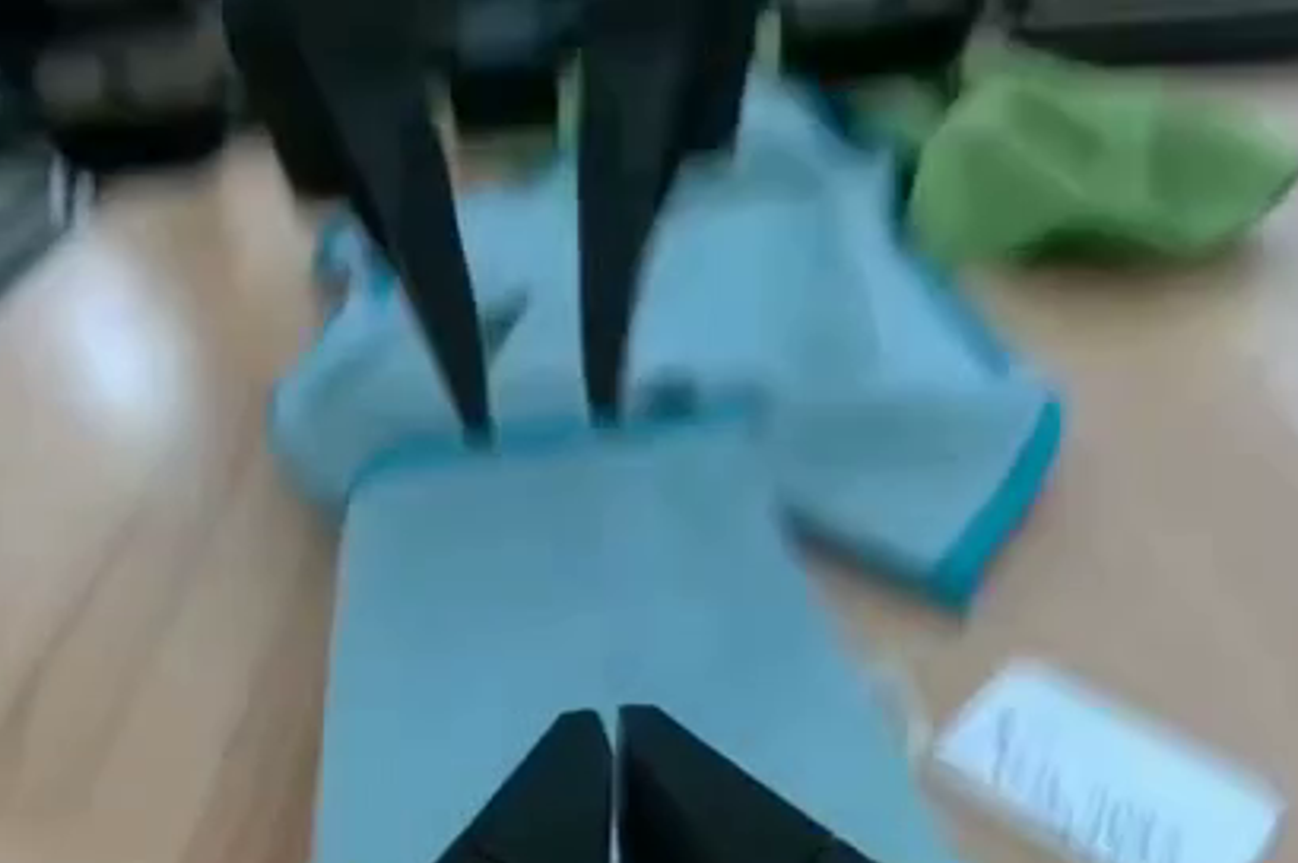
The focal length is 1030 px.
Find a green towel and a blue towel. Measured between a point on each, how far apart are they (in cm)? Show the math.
Green towel: at (1077, 160), depth ≈ 34.1 cm
Blue towel: at (576, 579), depth ≈ 22.4 cm
Offset in the image plane ≈ 22.5 cm
Depth offset = 34.1 − 22.4 = 11.7 cm
Total distance = √(offset in the image plane² + depth offset²) = √(22.5² + 11.7²) = 25.4 cm
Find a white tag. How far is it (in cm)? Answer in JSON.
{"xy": [1112, 788], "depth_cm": 18.1}
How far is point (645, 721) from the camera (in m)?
0.101
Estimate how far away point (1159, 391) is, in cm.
28.2
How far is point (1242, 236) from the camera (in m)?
0.356
